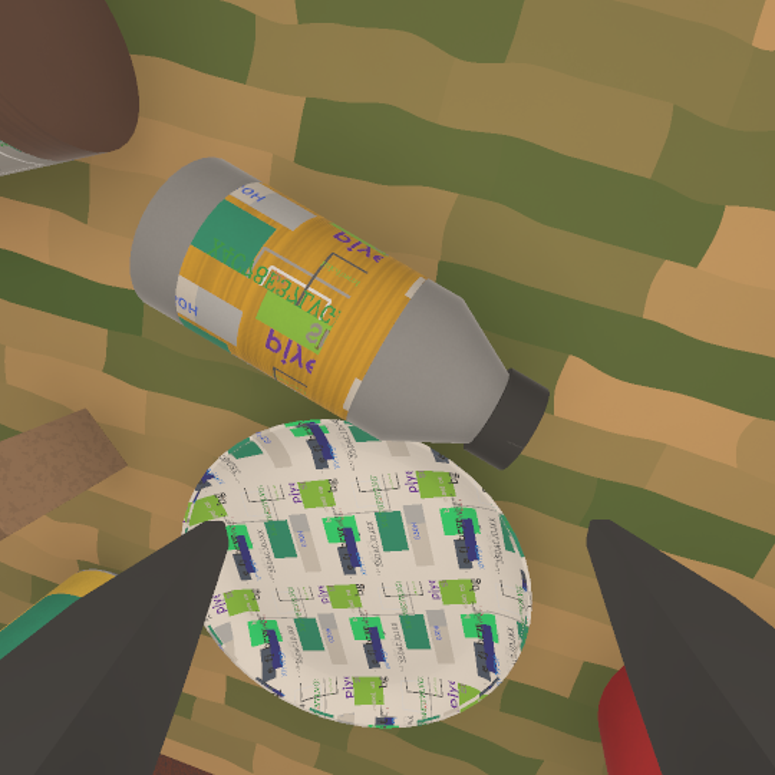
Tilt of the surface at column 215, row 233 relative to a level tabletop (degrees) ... 26 deg
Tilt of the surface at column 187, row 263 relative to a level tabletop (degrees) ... 2 deg
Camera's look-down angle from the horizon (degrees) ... 69 deg
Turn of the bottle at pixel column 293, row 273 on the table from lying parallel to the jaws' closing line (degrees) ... 28 deg
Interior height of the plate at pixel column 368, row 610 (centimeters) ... 0.9 cm
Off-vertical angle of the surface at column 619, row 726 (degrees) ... 0 deg
